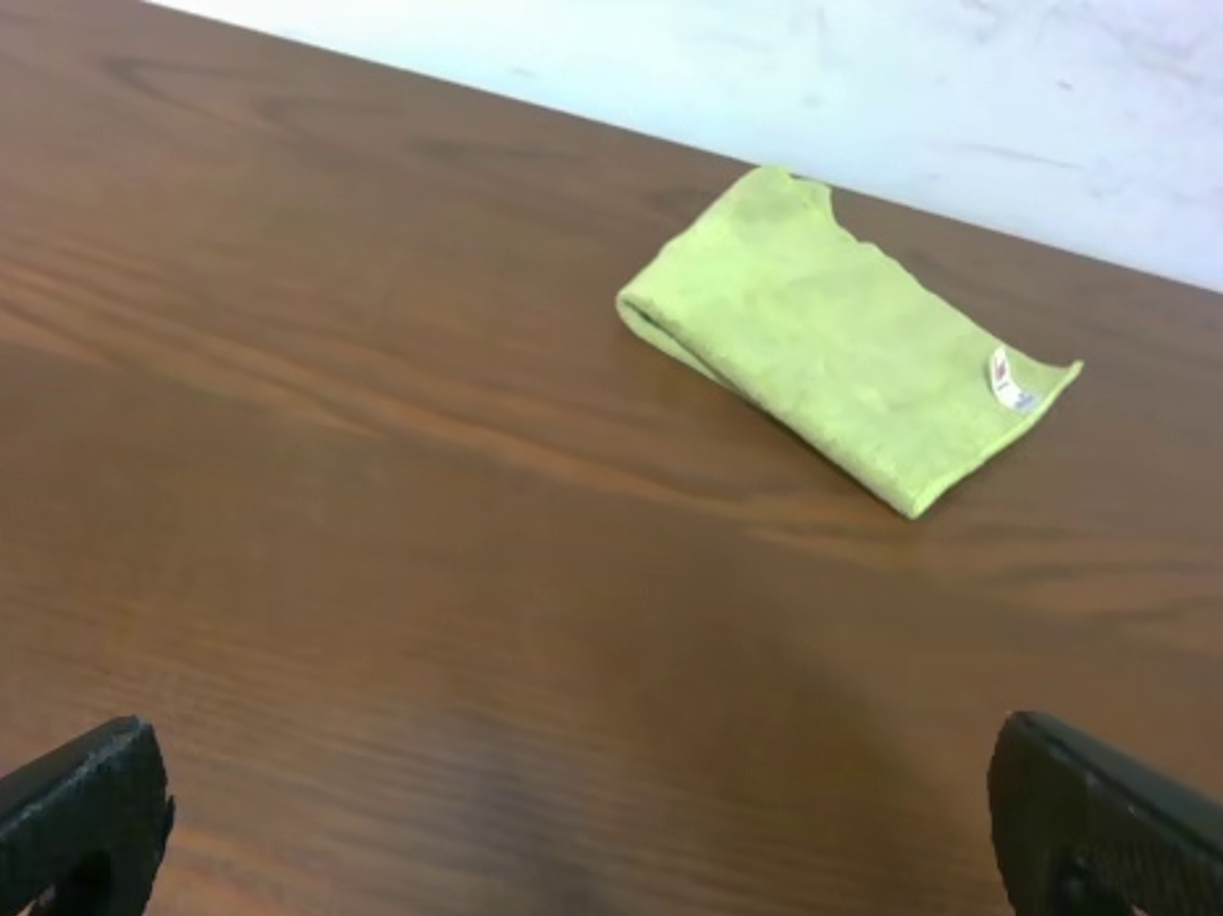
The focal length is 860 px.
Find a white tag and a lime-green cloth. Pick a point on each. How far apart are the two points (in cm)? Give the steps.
White tag: at (1006, 389), depth ≈ 42.6 cm
Lime-green cloth: at (767, 300), depth ≈ 41.8 cm
Offset in the image plane ≈ 13.0 cm
Depth offset = 42.6 - 41.8 = 0.8 cm
Distance = √(offset in the image plane² + depth offset²) = √(13.0² + 0.8²) = 13.0 cm
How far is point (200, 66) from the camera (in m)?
0.51
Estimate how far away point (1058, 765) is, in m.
0.08
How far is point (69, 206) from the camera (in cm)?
38.8
